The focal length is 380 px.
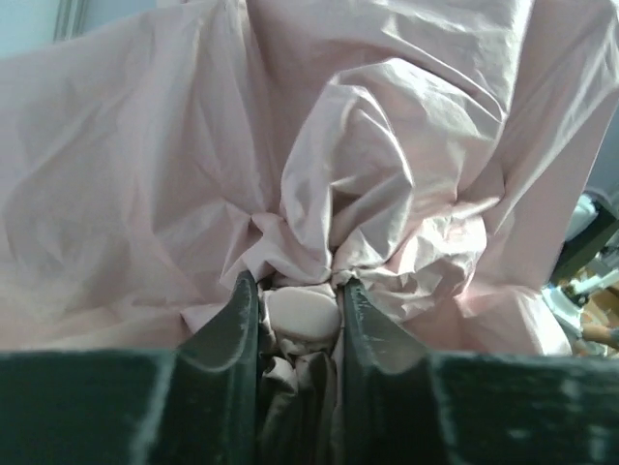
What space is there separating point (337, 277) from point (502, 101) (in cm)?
11.1

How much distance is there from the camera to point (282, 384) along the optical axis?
0.332 ft

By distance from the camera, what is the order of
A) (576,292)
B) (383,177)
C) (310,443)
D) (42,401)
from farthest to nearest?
1. (576,292)
2. (383,177)
3. (310,443)
4. (42,401)

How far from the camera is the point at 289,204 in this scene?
130mm

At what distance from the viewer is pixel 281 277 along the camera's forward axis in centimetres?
12.9

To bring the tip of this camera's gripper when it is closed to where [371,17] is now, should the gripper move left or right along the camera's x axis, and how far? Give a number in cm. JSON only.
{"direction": "right", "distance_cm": 2.6}

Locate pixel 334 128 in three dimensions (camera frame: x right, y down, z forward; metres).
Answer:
(0.007, -0.035, 0.127)

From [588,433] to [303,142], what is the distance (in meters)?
0.115

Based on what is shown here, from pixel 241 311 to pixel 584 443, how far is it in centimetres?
8.2

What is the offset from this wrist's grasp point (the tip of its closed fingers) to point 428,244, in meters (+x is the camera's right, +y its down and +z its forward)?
(0.050, -0.013, 0.008)

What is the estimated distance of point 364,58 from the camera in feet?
0.520

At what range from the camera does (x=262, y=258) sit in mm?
129

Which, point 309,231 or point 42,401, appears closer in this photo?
point 42,401

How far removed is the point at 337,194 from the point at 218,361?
0.263 ft

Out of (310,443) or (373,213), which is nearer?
(310,443)

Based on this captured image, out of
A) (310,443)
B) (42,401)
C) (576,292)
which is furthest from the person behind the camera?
(576,292)

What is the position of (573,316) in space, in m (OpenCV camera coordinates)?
(0.906, 0.294, 1.301)

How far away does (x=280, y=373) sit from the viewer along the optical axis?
0.336 feet

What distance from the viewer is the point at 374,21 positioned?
0.154 metres

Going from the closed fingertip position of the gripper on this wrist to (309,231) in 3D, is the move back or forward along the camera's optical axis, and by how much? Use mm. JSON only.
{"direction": "back", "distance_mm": 23}

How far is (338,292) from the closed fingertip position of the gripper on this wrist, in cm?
2.7

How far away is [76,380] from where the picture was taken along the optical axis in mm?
32

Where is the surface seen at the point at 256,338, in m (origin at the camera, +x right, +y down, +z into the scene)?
(-0.013, 0.023, 0.083)

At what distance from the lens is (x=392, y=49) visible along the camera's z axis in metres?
0.155

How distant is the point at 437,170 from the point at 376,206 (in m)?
0.045

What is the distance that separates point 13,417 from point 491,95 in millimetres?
184

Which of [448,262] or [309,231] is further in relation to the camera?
[448,262]
